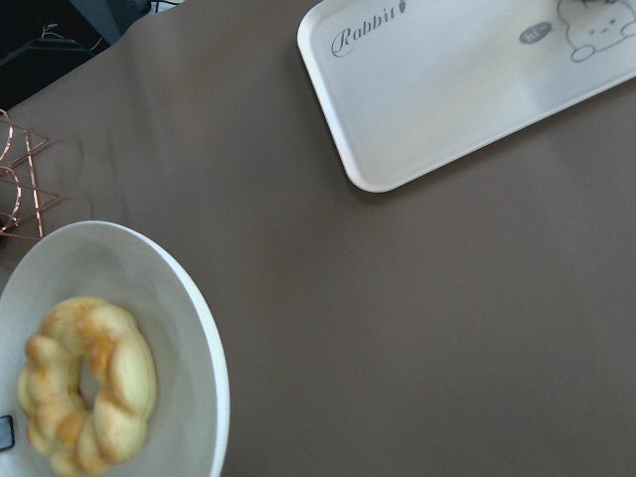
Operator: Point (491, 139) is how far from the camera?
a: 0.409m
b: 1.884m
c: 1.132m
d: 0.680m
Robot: a
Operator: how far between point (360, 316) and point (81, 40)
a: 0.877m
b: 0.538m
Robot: b
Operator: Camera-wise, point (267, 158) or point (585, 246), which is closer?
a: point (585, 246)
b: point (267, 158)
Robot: a
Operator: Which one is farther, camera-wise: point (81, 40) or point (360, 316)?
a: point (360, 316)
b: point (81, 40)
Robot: b
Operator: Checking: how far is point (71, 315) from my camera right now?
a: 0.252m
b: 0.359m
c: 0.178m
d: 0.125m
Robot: a
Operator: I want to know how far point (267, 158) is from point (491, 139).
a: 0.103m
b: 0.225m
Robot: b
